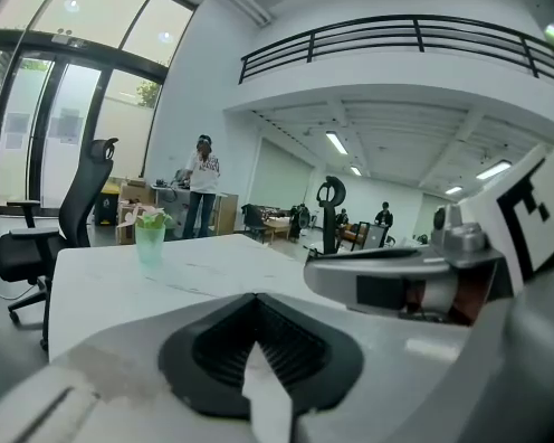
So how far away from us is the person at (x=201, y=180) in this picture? Around 194.9 cm.
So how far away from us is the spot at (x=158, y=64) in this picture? Around 158.8 cm.
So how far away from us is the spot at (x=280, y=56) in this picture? Around 200.3 cm.
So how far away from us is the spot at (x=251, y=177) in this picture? Around 363.3 cm.
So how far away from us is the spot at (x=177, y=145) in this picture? Around 223.4 cm.
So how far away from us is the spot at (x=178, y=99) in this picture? Around 197.0 cm.
